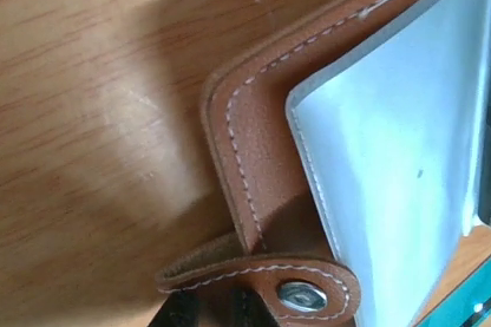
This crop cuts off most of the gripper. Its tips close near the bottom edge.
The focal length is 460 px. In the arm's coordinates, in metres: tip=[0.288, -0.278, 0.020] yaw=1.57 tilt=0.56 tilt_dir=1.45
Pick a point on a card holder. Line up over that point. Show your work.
Card holder: pixel (279, 246)
Where the gripper would land: (214, 317)
Gap right in the picture ≈ 0.012 m
Gap up in the picture ≈ 0.017 m
Picture right, in the arm's axes = (cos(yaw), sin(yaw)) = (cos(1.57), sin(1.57)) = (0.001, 1.000)
Picture up, in the arm's axes = (-sin(yaw), cos(yaw)) = (-1.000, 0.001)
Move = gap right × picture right + gap up × picture up = 0.012 × (0.001, 1.000) + 0.017 × (-1.000, 0.001) = (-0.017, 0.012) m
Target = tip + move = (0.288, -0.278) + (-0.017, 0.012) = (0.271, -0.266) m
Length of the move = √((-0.017)² + 0.012²) = 0.021 m
Lined up already (within 0.02 m)? 0.021 ≥ 0.02, so no
